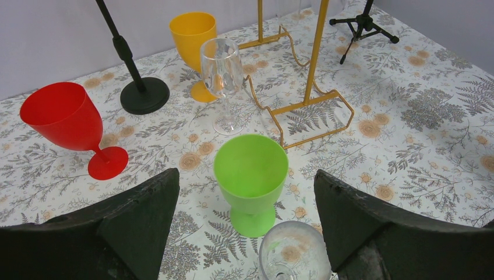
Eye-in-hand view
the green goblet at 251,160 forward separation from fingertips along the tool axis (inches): 4.4
